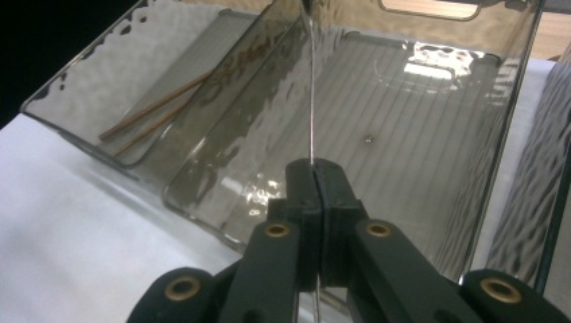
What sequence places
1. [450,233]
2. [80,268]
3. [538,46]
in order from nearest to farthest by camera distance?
1. [450,233]
2. [80,268]
3. [538,46]

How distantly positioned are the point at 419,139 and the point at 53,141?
38.6cm

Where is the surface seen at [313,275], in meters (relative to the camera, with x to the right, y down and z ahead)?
(0.007, 0.030, 0.078)

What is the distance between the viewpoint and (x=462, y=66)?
26.7 centimetres

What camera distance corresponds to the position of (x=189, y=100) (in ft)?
0.677

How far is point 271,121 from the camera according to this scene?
0.248 metres

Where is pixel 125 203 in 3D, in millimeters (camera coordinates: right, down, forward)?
(-146, 39, 267)

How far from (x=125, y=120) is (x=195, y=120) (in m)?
0.153

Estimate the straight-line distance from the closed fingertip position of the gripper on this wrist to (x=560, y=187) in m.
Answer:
0.112

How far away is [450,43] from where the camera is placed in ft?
0.912

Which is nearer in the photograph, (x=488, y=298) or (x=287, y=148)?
(x=488, y=298)

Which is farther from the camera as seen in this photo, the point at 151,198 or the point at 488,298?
the point at 151,198

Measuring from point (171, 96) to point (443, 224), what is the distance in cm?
28.9

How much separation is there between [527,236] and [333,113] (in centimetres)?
16.8

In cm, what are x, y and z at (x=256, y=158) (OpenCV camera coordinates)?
(-2.4, -0.3, 24.8)

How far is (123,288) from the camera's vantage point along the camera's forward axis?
226 millimetres

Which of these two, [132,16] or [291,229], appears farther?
[132,16]

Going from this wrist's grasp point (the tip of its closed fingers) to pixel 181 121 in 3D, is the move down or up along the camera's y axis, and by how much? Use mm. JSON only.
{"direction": "up", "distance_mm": 34}

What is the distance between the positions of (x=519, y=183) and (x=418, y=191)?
2.38 inches

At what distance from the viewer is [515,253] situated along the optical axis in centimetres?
13.7

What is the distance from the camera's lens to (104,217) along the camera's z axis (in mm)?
264

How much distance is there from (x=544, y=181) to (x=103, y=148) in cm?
36.0

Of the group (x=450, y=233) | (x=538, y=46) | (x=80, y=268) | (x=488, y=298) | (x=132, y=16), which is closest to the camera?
(x=488, y=298)

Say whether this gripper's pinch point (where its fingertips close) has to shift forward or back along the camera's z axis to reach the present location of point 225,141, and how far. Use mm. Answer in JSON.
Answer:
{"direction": "forward", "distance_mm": 91}

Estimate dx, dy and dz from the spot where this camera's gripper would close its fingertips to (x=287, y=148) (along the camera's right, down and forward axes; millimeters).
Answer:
(-7, -18, 147)

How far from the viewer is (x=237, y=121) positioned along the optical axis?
0.207 m

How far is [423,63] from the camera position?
0.910 ft
